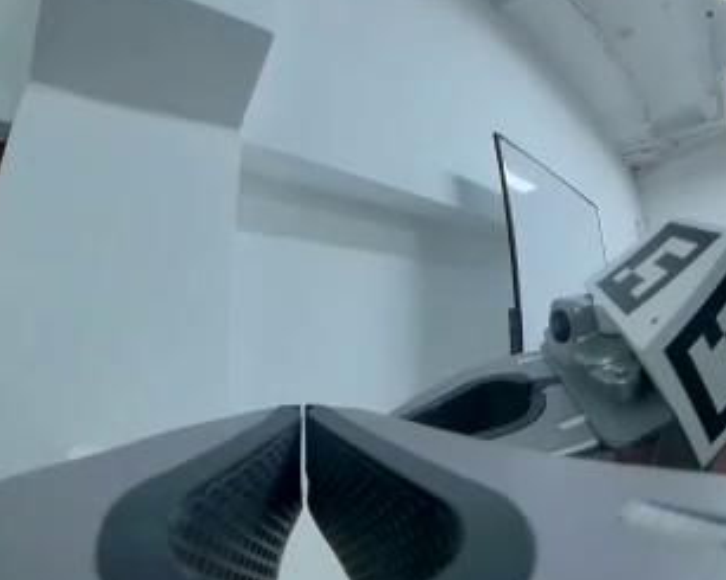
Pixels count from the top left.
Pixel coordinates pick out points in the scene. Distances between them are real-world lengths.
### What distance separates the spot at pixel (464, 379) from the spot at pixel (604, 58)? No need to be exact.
around 374 centimetres

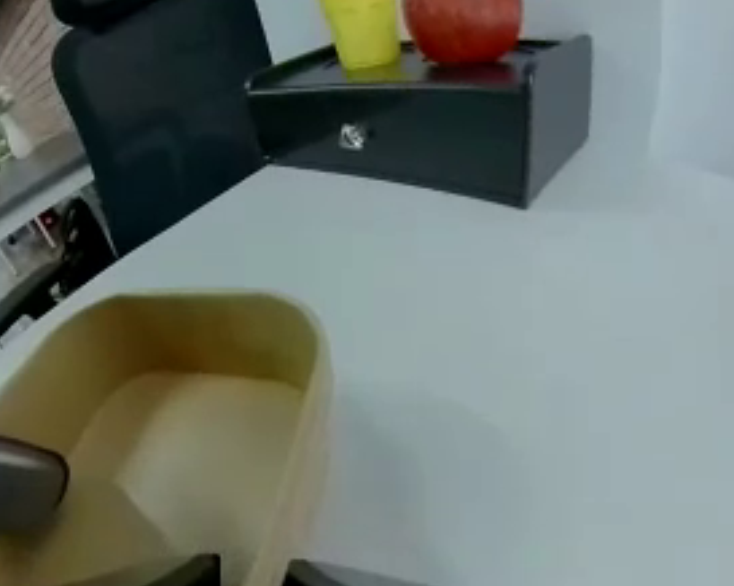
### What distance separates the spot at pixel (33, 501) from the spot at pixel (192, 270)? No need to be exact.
around 18 centimetres

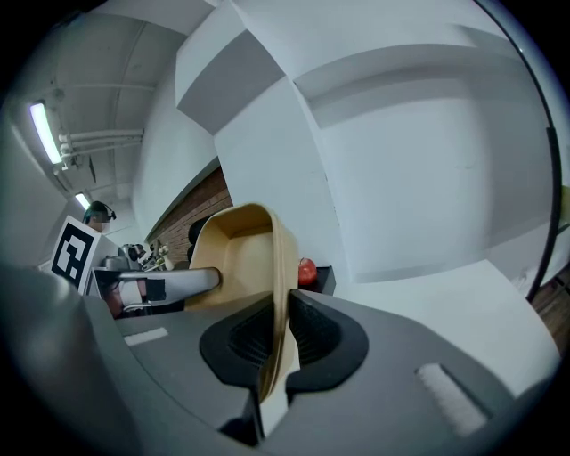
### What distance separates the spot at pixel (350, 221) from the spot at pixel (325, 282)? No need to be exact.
around 30 centimetres

